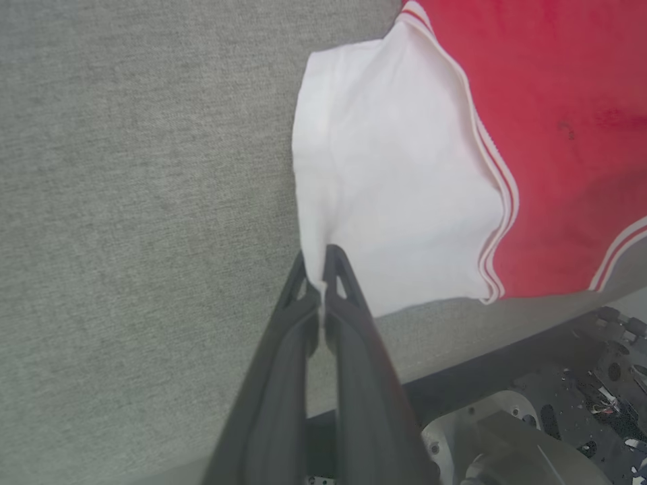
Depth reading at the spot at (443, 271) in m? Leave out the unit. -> 0.174
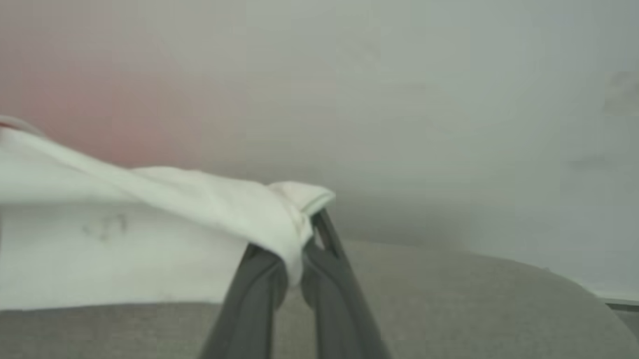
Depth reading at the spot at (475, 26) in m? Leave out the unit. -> 0.264
